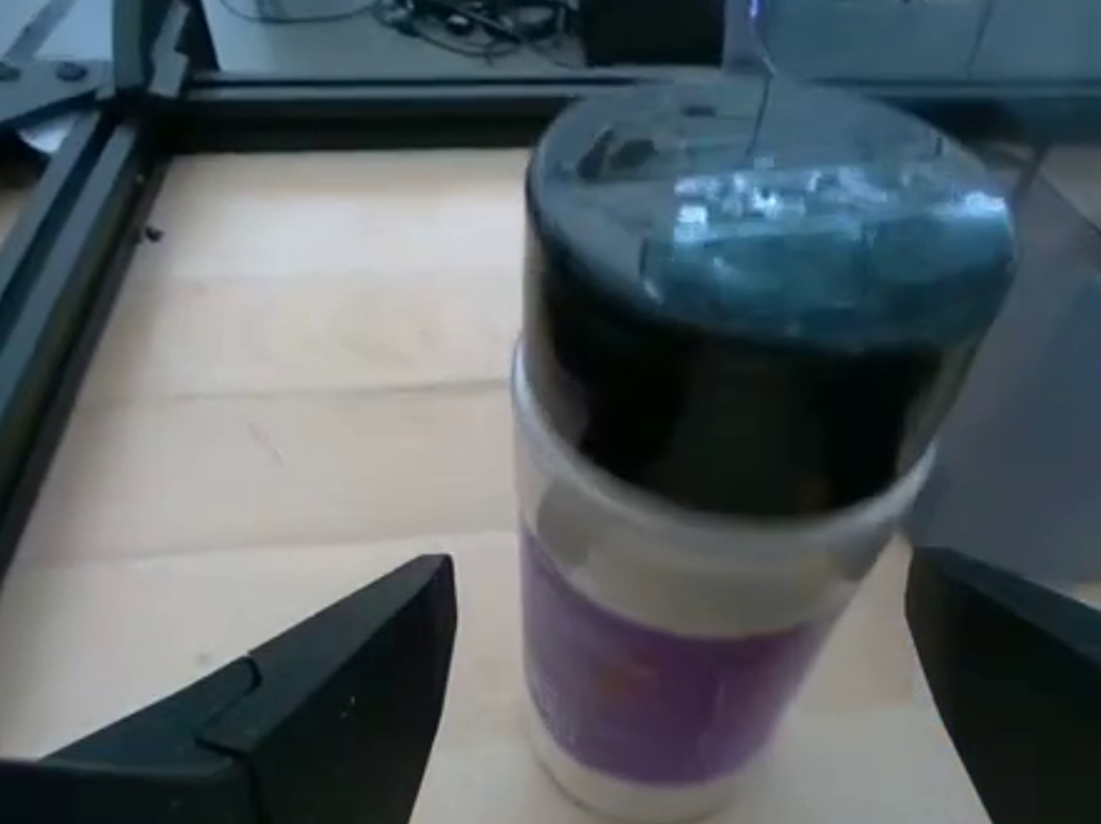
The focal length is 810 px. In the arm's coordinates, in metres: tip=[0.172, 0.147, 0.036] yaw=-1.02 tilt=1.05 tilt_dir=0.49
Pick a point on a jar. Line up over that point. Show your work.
Jar: at (732, 453)
Spot straight below the gripper: (624, 723)
Offset right in the image ≈ -0.003 m
Offset up in the image ≈ -0.012 m, after correcting for the viewing angle (in raw pixels, the point is above the landing spot)
Image right, in the arm's axes = (cos(yaw), sin(yaw)) = (cos(-1.02), sin(-1.02)) = (0.523, -0.852)
Image up, in the arm's axes = (-sin(yaw), cos(yaw)) = (0.852, 0.523)
Move = offset right · image right + offset up · image up = -0.003 · (0.523, -0.852) + (-0.012) · (0.852, 0.523) = (-0.012, -0.004) m
Goal = tip + move = (0.172, 0.147) + (-0.012, -0.004) = (0.160, 0.143) m
Length of the move = √((-0.012)² + (-0.004)²) = 0.013 m
Lined up before the move (within 0.02 m)? 0.013 < 0.02, so yes
